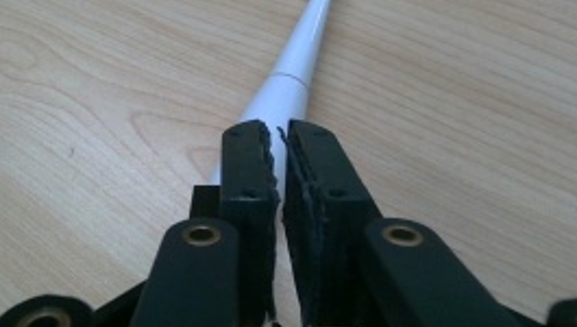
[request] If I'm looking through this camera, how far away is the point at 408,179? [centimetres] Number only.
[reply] 17.0
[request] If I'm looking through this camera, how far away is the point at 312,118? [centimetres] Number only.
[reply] 18.0
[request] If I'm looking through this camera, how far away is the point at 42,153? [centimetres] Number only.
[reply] 17.0
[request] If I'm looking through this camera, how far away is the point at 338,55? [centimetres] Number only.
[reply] 19.3
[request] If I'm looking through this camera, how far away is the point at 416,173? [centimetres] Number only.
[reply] 17.1
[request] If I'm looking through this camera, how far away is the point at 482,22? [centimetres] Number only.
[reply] 20.2
